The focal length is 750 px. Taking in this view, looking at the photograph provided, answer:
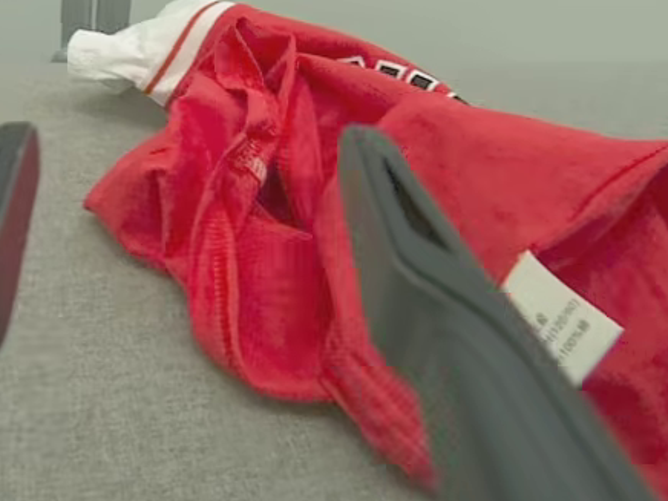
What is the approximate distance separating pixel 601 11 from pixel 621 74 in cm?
49.9

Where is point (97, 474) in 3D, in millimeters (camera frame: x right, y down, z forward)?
(-71, 68, 232)

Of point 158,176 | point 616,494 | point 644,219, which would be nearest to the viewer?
point 616,494

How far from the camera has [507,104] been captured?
0.498 metres

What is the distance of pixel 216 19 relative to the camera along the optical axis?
1.170 feet

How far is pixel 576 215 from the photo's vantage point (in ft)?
0.756

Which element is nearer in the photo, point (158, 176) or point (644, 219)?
point (644, 219)

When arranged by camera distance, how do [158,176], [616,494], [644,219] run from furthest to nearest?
[158,176] > [644,219] > [616,494]

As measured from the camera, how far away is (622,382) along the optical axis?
0.236 m

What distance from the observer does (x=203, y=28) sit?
0.360 metres

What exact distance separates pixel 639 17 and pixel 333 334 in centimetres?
97.9

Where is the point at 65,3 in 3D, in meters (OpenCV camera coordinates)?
(-0.279, -0.259, 0.730)

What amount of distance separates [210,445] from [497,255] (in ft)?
0.349

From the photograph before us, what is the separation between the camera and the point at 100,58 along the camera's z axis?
1.202ft

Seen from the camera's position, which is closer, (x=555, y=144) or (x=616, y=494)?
(x=616, y=494)

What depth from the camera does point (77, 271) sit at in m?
0.291

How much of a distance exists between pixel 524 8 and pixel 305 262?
0.810 metres

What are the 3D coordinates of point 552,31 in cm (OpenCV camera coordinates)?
(28.6, -29.1, 102.6)

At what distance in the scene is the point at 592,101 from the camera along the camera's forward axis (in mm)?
532

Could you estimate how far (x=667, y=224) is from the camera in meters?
0.244

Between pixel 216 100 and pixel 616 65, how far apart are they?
422 mm

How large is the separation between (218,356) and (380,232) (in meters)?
0.182
